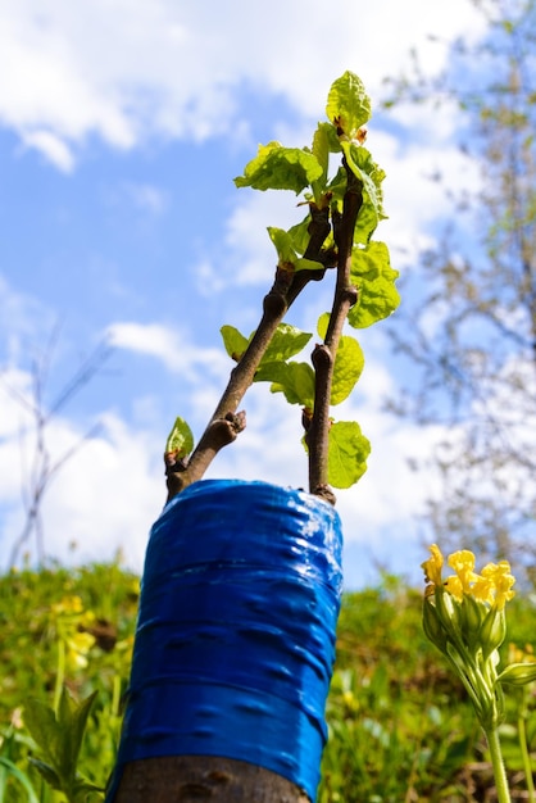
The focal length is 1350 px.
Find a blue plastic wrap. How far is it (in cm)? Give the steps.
Position in the image: (236, 629)
Edges: (218, 754), (257, 482)
Size in pixels = √((257 - 218)² + (754 - 482)²) = 275 px
True size ≈ 7.8 cm
Distance from the camera = focal length · true size / size in pixels = 1350 · 7.8 / 275 = 38.3 cm
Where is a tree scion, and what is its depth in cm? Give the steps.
Position in the image: (296, 268)
Edges: (312, 491), (358, 80)
Size in pixels = √((358 - 312)² + (491 - 80)²) = 414 px
True size ≈ 14.2 cm
Distance from the camera = focal length · true size / size in pixels = 1350 · 14.2 / 414 = 46.3 cm
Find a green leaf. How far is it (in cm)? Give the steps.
Position in the image: (369, 190)
Edges: (360, 146), (367, 243)
Size in pixels = √((367 - 360)² + (243 - 146)²) = 97 px
True size ≈ 3.2 cm
Distance from the camera = focal length · true size / size in pixels = 1350 · 3.2 / 97 = 44.5 cm
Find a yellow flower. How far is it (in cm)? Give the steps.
Position in the image: (500, 581)
Edges: (496, 563), (502, 609)
Size in pixels = √((502 - 496)² + (609 - 563)²) = 46 px
True size ≈ 1.5 cm
Distance from the camera = focal length · true size / size in pixels = 1350 · 1.5 / 46 = 44.0 cm
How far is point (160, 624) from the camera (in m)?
0.386
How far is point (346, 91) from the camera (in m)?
0.463
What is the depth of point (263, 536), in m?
0.391
